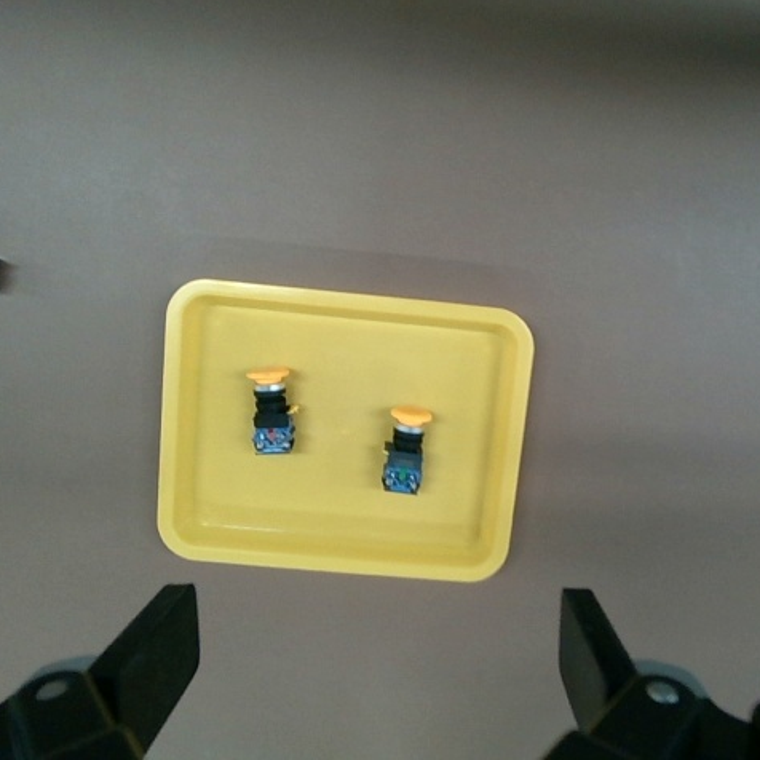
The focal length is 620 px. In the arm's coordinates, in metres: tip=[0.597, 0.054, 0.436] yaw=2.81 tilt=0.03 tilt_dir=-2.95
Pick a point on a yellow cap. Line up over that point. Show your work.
Yellow cap: pixel (407, 415)
Going straight down, the gripper lands at: (399, 396)
Offset right in the image ≈ 0.008 m
Offset up in the image ≈ -0.016 m
Image right, in the arm's axes = (cos(yaw), sin(yaw)) = (cos(2.81), sin(2.81)) = (-0.946, 0.326)
Image up, in the arm's axes = (-sin(yaw), cos(yaw)) = (-0.326, -0.946)
Move = offset right × image right + offset up × image up = 0.008 × (-0.946, 0.326) + (-0.016) × (-0.326, -0.946) = (-0.002, 0.018) m
New position = tip + move = (0.597, 0.054) + (-0.002, 0.018) = (0.595, 0.072) m
Distance to move = √((-0.002)² + 0.018²) = 0.018 m
Lined up before moving (within 0.02 m)? 0.018 < 0.02, so yes
